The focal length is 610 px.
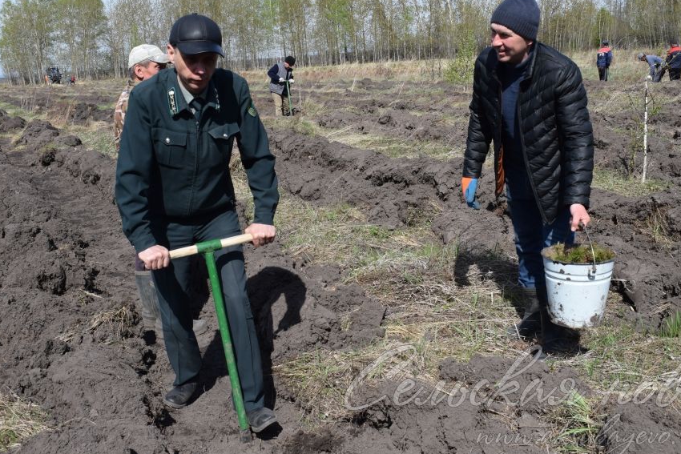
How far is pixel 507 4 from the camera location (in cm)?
315

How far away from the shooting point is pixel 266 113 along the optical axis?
17.5 m

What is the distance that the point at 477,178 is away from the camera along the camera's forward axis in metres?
3.87

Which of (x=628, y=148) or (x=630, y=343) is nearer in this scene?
(x=630, y=343)

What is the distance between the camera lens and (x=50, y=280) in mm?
4965

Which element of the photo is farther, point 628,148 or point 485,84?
point 628,148

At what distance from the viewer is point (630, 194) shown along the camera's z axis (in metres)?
6.99

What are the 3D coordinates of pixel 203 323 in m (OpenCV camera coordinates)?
(-1.05, 0.74, 4.69)

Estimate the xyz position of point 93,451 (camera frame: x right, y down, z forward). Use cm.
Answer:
(-109, 99, 269)

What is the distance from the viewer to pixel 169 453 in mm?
3006

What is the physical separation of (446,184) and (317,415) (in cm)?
390

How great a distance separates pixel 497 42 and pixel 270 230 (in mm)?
1559

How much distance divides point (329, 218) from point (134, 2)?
59.4 m

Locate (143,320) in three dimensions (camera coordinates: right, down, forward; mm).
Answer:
(-1465, 698, 4541)

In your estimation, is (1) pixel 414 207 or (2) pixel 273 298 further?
(1) pixel 414 207

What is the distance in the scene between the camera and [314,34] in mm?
52327

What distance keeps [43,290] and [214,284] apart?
254 cm

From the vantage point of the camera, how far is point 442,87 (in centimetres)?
2171

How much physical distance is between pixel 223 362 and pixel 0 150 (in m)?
11.1

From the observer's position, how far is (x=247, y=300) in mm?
3263

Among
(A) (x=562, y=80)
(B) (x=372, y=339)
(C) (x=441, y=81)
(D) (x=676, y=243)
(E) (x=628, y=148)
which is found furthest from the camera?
(C) (x=441, y=81)

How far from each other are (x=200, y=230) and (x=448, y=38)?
113 feet

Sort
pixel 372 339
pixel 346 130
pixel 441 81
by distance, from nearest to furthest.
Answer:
pixel 372 339 → pixel 346 130 → pixel 441 81
